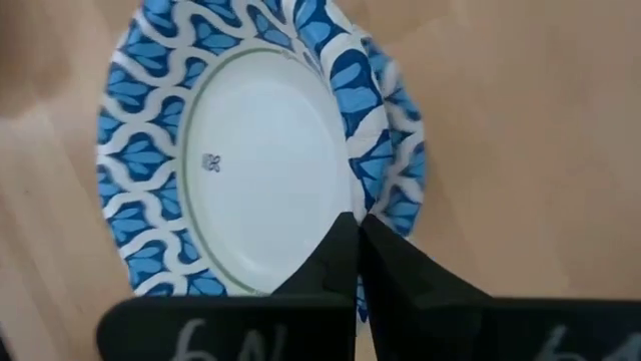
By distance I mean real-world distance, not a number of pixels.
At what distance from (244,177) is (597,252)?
21.8 cm

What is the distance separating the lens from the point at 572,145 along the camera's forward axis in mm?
196

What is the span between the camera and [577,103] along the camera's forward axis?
0.633 ft

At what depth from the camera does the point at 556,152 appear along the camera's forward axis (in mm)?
198

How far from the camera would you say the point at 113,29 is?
10.25 inches

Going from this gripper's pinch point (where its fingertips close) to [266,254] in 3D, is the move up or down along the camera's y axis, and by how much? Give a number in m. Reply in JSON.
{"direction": "down", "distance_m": 0.020}

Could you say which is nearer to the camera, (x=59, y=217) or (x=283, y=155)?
(x=283, y=155)

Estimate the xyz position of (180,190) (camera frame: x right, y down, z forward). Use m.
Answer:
(-0.080, 0.005, 0.188)

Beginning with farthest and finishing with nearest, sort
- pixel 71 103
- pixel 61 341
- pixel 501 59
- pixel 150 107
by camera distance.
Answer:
pixel 61 341
pixel 71 103
pixel 501 59
pixel 150 107

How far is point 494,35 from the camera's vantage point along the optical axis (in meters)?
0.199

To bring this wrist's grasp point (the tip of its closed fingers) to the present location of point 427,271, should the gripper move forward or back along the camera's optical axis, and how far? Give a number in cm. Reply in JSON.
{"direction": "back", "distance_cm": 4.0}

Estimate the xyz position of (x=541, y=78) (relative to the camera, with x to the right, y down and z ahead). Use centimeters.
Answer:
(13.4, -6.2, 19.6)

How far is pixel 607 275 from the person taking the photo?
199 millimetres

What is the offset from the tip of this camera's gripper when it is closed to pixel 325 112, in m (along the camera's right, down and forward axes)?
(-0.008, -0.049, 0.038)

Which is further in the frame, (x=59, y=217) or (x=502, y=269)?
(x=59, y=217)

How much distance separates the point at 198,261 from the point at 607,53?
0.262 m

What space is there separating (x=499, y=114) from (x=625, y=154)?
74 mm

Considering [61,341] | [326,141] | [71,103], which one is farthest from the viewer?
[61,341]

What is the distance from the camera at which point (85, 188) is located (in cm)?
28.4

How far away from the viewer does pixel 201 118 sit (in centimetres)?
18.3

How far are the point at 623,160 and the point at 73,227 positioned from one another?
0.417 meters

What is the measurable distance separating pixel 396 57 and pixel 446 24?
36 mm

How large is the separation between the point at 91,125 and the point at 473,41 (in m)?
0.302

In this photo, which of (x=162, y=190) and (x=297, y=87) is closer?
(x=297, y=87)

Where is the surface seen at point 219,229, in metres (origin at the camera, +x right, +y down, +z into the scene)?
(-0.057, 0.027, 0.186)

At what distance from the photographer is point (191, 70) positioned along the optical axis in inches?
6.78

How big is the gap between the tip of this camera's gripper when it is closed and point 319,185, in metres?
0.049
